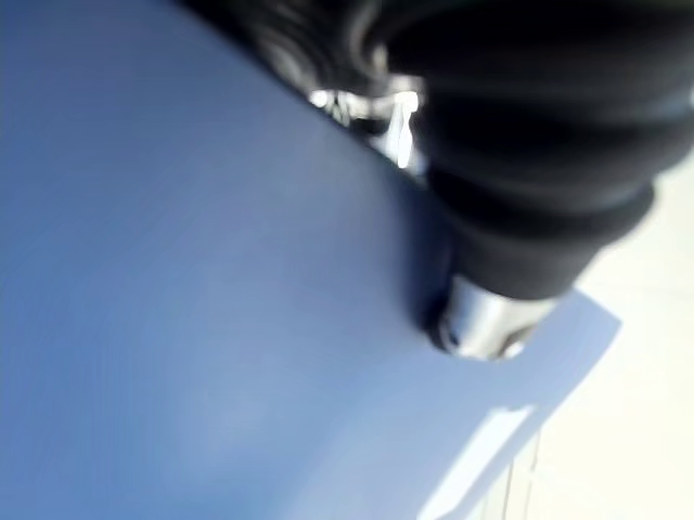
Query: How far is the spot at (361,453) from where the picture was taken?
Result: 10.7 cm.
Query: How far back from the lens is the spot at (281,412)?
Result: 8.3 cm.
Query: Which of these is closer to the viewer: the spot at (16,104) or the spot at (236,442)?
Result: The spot at (16,104).
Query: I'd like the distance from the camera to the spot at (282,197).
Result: 6.3 cm.
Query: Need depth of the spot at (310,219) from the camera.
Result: 6.7 cm.
